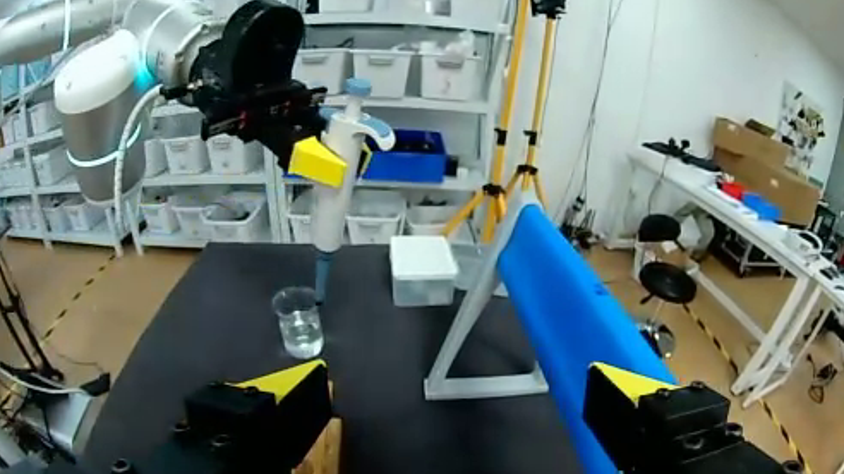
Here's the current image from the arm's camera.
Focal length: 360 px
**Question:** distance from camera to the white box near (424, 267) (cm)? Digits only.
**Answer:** 58.9

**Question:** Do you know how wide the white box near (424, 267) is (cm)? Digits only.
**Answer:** 10.5

